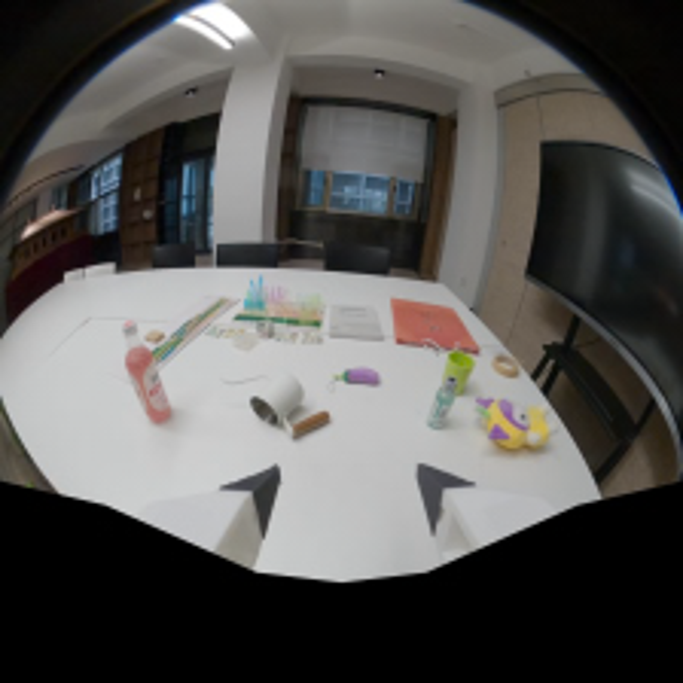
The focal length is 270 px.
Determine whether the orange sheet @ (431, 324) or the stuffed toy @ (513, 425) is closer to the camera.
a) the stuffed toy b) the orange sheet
a

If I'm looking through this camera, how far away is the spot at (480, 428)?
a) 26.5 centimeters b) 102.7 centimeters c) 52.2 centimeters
c

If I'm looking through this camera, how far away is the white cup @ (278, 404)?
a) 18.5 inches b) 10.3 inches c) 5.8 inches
a

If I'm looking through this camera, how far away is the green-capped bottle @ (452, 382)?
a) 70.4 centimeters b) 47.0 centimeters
b

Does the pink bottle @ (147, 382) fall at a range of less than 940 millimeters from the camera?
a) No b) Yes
b

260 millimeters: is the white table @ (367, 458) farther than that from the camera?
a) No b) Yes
b

